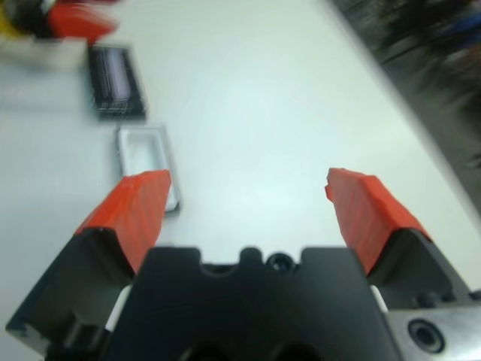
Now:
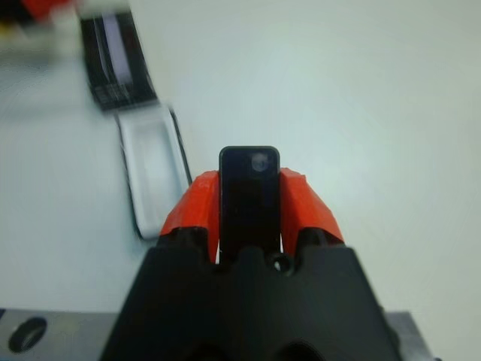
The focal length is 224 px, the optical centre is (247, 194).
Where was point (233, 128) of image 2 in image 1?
[206, 146]
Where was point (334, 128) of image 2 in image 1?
[278, 155]
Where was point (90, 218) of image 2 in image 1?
[82, 203]
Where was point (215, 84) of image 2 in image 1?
[193, 112]
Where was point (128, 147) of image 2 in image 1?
[124, 150]
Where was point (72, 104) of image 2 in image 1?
[70, 109]
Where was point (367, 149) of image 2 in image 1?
[300, 172]
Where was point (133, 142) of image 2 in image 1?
[129, 146]
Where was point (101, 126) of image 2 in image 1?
[95, 131]
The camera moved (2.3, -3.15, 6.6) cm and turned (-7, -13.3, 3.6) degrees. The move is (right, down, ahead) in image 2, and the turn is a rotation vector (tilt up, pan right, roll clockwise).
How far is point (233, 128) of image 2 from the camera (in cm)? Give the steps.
Same point in image 1: (206, 146)
Lens distortion: small
Corrected for the turn = (206, 146) rotated by (7, 13.3, -3.6) degrees = (254, 119)
Parallax in x = 254 − 233 = 21 px
Pixels from centre = 254 − 247 = 7 px
Depth = (focal length × move right − pixels from centre × move ahead) ÷ parallax = (224 × 2.3 − 7 × 6.6) ÷ 21 = (515.2 − 46.2) ÷ 21 = 469 ÷ 21 = 22.3 cm
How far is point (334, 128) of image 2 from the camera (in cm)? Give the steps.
Same point in image 1: (278, 155)
Lens distortion: small
Corrected for the turn = (278, 155) rotated by (7, 13.3, -3.6) degrees = (332, 119)
Parallax in y = 119 − 128 = -9 px, too small to triangulate
Estimated depth ≈ 23.3 cm
